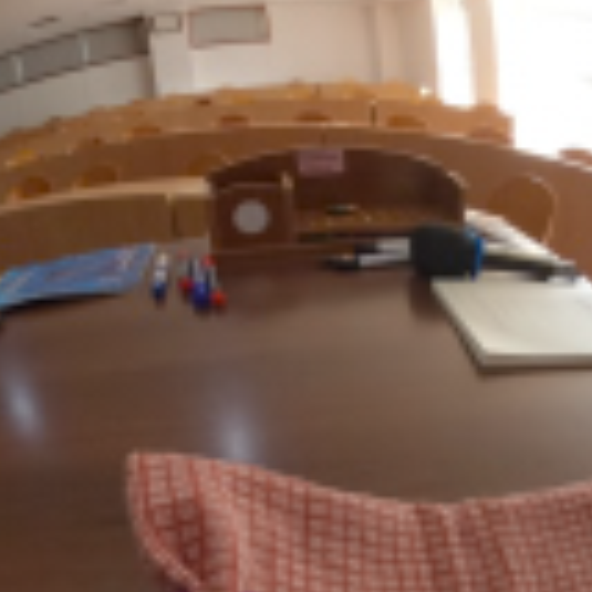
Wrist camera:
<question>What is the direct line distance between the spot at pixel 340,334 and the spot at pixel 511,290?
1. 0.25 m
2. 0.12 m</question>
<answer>1. 0.25 m</answer>
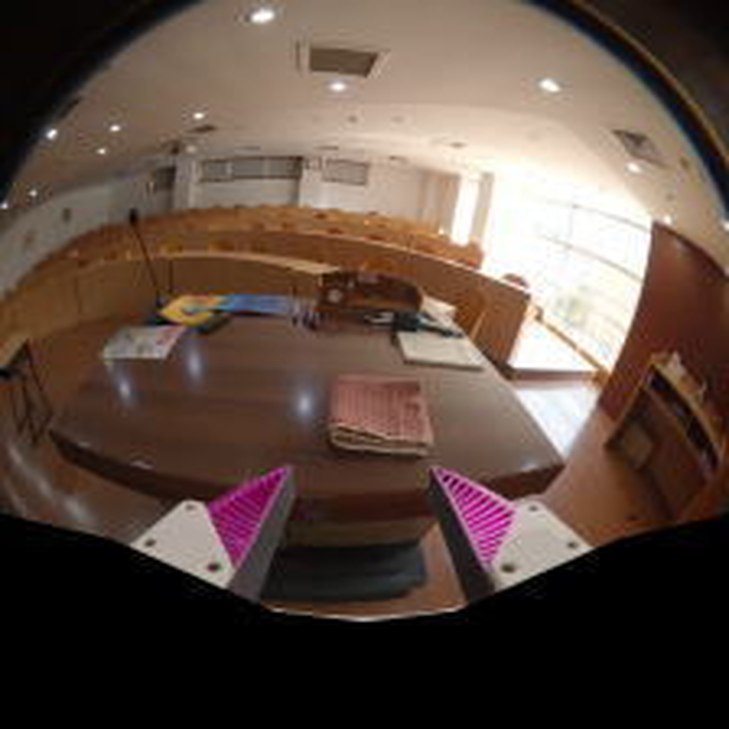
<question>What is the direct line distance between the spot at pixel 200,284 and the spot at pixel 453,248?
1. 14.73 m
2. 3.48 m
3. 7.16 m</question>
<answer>2. 3.48 m</answer>
